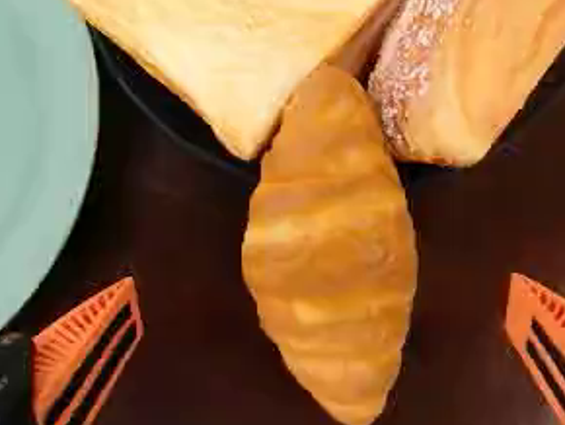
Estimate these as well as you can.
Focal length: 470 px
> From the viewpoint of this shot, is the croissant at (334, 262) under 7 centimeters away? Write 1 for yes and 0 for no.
0
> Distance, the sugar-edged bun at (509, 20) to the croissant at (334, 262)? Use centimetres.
I get 11.1 centimeters.
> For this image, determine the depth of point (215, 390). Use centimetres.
Maybe 22.2 centimeters.
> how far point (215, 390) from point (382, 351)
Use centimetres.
roughly 8.6 centimeters
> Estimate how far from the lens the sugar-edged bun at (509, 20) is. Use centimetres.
It's about 16.3 centimeters away.
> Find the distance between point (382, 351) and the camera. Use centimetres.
Its depth is about 17.9 centimeters.
